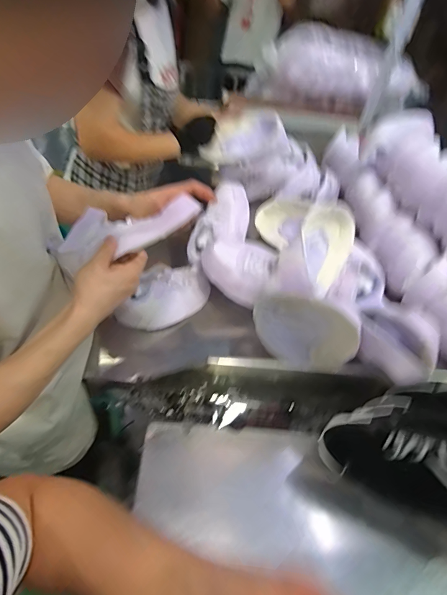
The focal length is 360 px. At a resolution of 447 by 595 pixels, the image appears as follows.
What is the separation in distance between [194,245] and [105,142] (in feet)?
1.032

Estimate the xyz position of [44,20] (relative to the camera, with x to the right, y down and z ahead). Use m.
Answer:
(-0.143, -0.221, 0.278)

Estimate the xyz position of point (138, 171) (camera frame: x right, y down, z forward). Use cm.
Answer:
(-22.6, -33.4, 93.5)

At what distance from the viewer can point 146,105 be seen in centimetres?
83.7

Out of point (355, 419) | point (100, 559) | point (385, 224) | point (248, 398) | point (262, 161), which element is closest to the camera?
point (100, 559)

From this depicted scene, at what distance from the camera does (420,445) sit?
19.86 inches

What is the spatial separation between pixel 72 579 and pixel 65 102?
0.428 meters

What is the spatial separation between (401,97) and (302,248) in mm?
1178

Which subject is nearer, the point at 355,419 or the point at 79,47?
the point at 79,47

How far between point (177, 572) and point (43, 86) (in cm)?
41.7

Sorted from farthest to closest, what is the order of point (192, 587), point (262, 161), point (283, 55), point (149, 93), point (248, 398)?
1. point (283, 55)
2. point (262, 161)
3. point (149, 93)
4. point (248, 398)
5. point (192, 587)

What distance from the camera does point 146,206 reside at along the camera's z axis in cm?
53.8

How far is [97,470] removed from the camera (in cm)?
78.5

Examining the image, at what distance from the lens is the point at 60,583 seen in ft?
0.915

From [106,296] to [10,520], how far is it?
224 mm

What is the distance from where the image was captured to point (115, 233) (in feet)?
1.546

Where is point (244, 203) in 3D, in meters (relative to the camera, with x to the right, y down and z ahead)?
(0.048, -0.223, 0.843)

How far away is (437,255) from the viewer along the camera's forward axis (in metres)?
0.763

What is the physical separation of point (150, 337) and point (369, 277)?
465 mm

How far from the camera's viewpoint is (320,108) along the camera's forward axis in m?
1.514

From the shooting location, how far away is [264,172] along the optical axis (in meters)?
1.053

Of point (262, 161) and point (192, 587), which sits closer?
point (192, 587)

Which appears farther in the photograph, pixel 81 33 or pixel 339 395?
pixel 339 395
